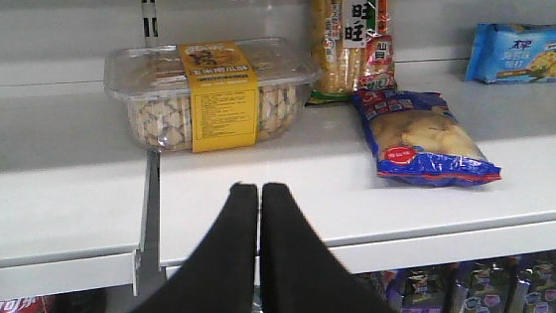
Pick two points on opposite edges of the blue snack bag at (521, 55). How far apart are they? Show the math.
Real size ≈ 8.8 cm
Endpoints: (521, 25), (521, 82)
Size in the image = 82 − 25 = 57 px
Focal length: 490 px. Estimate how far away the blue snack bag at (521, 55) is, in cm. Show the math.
Depth = focal length × real size ÷ size in the image = 490 × 8.8 ÷ 57 = 75.6 cm
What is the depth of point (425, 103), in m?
0.581
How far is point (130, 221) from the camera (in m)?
0.445
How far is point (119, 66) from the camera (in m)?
0.568
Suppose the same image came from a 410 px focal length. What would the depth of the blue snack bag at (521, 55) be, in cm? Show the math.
Depth = focal length × real size ÷ size in the image = 410 × 8.8 ÷ 57 = 63.3 cm
